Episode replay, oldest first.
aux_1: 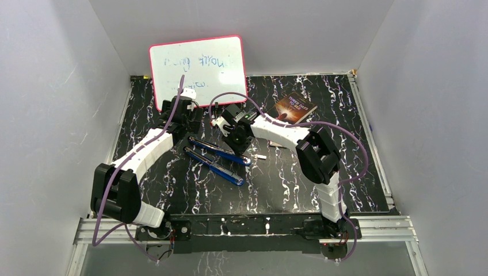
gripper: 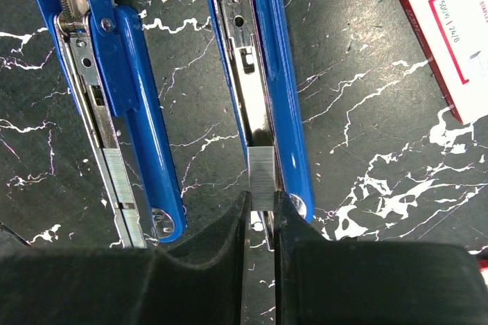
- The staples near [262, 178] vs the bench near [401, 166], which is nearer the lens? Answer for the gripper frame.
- the staples
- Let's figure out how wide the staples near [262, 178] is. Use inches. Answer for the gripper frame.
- 0.5 inches
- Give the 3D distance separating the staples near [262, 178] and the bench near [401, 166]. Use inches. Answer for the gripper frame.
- 3.4 inches
